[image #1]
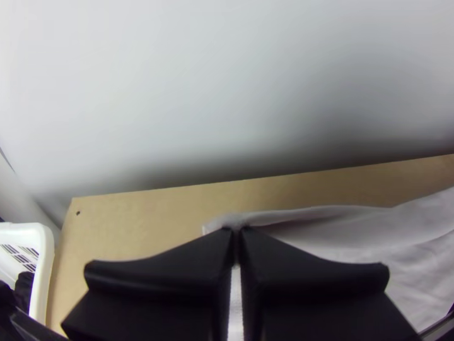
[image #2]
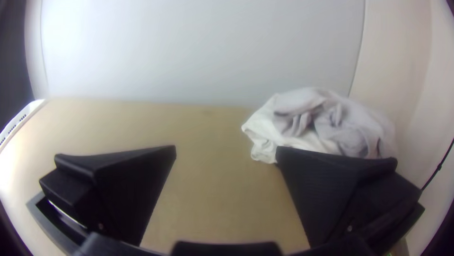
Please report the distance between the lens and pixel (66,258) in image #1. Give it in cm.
About 18.8 centimeters.
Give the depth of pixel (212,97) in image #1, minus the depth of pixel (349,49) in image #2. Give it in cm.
-20.8 centimeters.
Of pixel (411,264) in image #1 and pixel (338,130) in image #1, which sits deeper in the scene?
Pixel (338,130) in image #1.
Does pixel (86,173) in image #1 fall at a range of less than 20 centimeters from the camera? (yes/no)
No.
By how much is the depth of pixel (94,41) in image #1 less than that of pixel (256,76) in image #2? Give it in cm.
35.4 centimeters.
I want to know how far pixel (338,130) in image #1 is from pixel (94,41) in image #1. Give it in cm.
About 40.0 centimeters.
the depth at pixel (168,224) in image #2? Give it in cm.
About 18.8 centimeters.
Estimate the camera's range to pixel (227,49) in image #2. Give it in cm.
About 52.2 centimeters.
